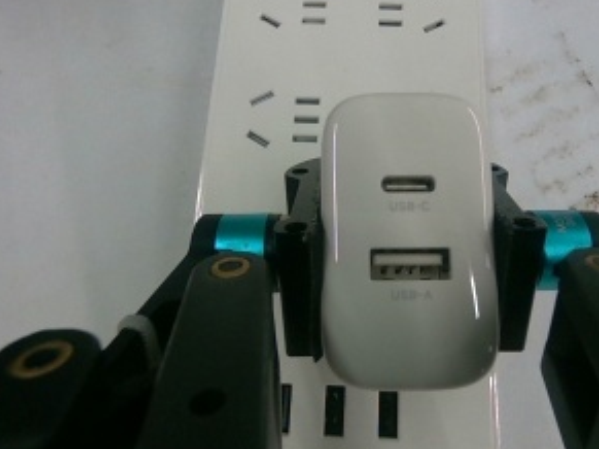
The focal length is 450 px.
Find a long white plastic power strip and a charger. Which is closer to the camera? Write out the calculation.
Long white plastic power strip: pixel (332, 38), depth ≈ 14.5 cm
Charger: pixel (408, 307), depth ≈ 8.5 cm
Compare the depths: 8.5 < 14.5
Closer: charger
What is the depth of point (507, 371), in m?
0.147
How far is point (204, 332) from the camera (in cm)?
6.0
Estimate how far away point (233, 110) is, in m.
0.138
